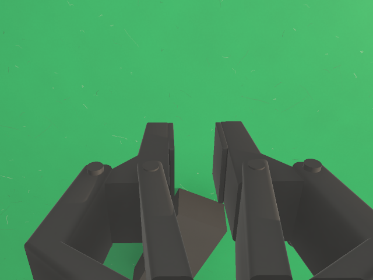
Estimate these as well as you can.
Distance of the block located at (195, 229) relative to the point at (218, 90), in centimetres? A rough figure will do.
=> 9 cm
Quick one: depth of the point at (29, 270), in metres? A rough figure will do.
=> 0.29 m
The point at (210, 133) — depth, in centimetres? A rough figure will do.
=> 22 cm
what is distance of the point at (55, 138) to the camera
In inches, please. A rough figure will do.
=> 9 in
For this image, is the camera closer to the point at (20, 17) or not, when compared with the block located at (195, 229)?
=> yes
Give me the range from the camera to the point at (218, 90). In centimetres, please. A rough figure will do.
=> 21 cm
